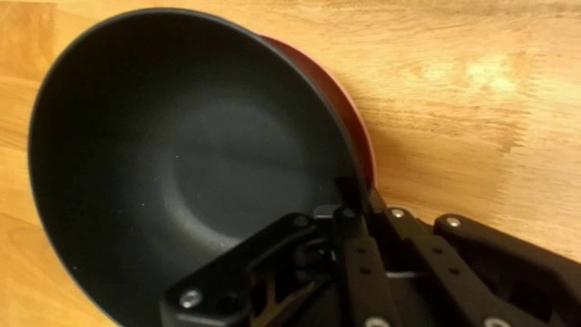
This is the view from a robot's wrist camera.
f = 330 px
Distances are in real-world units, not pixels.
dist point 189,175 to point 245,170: 0.041 meters.
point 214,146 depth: 0.223 meters.
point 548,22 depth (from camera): 0.189 meters.
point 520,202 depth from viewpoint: 0.200 meters.
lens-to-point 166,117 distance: 0.217 meters.
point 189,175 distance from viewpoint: 0.231 meters.
